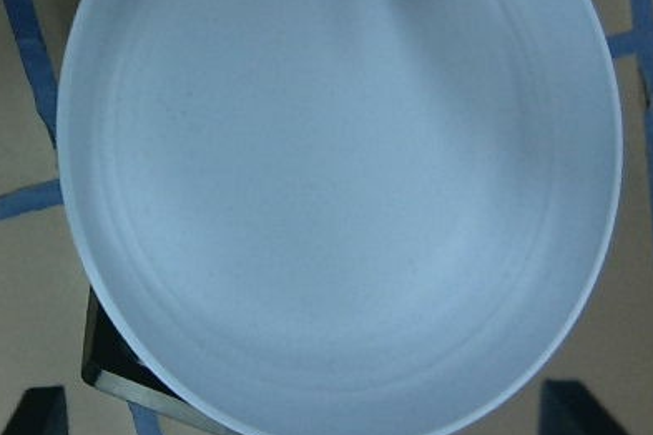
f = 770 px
The approach depth from the fingertips to the plate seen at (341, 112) is about 123 millimetres.
The plate is positioned to the gripper's right.
In the wrist view, the vertical jog that puts the tool tip in line with the plate is 49 millimetres up.
